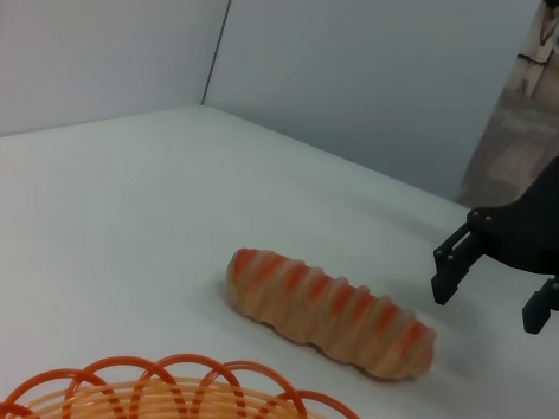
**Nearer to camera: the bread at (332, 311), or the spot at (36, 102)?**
bread at (332, 311)

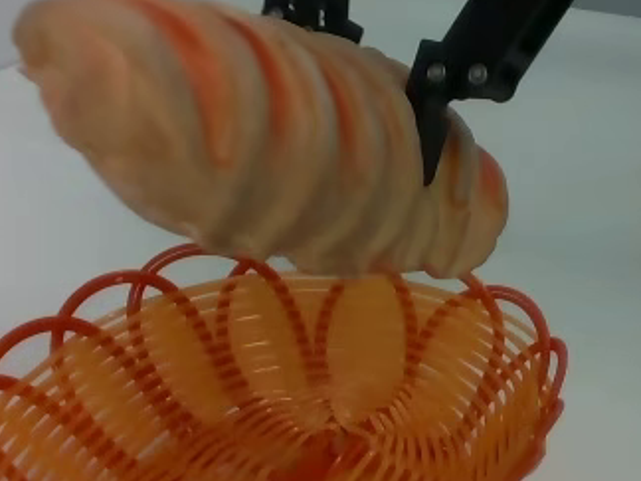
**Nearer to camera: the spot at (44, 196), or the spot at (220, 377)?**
spot at (220, 377)

